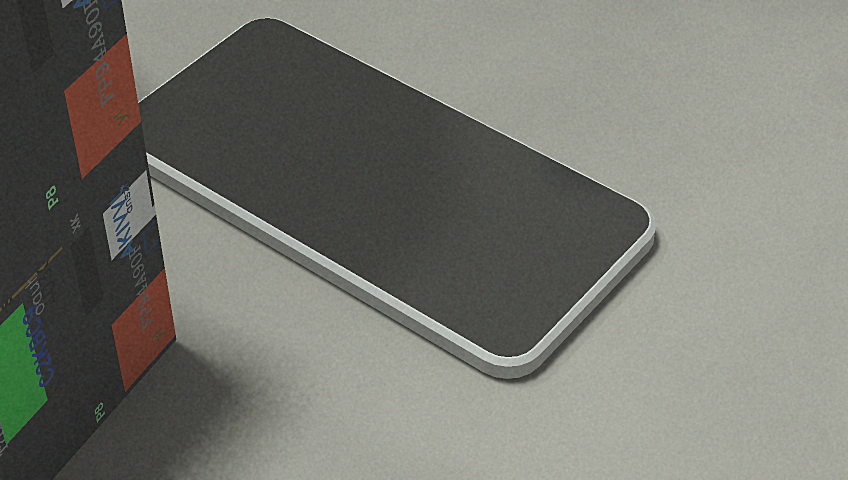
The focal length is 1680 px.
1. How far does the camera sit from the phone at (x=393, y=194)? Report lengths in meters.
about 0.485 m
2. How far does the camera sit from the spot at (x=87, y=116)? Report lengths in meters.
about 0.378 m
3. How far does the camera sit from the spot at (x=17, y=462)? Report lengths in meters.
about 0.405 m
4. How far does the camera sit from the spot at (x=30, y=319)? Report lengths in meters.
about 0.387 m
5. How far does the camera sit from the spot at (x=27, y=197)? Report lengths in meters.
about 0.369 m
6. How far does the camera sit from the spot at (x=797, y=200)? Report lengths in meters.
about 0.495 m
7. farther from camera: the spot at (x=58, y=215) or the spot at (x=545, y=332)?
the spot at (x=545, y=332)
